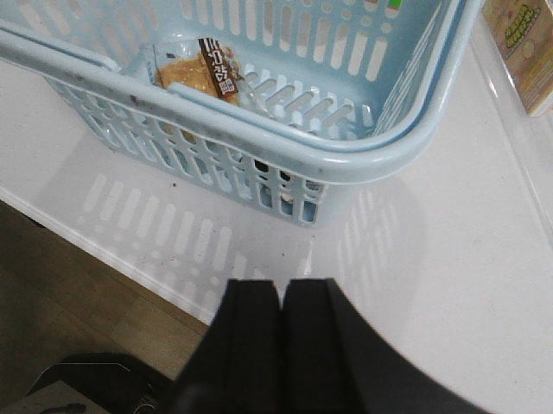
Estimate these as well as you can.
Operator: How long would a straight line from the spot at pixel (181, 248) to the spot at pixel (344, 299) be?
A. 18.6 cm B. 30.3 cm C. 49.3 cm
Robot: B.
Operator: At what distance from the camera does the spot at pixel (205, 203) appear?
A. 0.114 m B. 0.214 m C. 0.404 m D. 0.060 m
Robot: C.
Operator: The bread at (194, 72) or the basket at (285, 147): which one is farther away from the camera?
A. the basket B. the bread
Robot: B.
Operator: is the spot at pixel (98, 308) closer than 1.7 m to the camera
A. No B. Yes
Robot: B.
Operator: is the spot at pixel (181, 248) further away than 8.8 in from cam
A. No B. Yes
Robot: B.
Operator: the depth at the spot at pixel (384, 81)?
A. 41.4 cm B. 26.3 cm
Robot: A.
